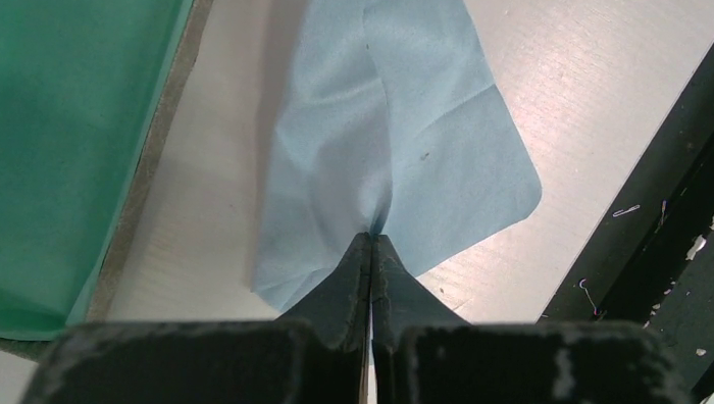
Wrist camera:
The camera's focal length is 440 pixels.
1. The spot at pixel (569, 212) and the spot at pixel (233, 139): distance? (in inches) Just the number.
5.2
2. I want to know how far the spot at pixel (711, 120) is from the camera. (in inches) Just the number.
6.9
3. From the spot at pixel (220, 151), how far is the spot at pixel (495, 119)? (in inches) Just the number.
4.0
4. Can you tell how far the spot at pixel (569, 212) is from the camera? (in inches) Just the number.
6.7
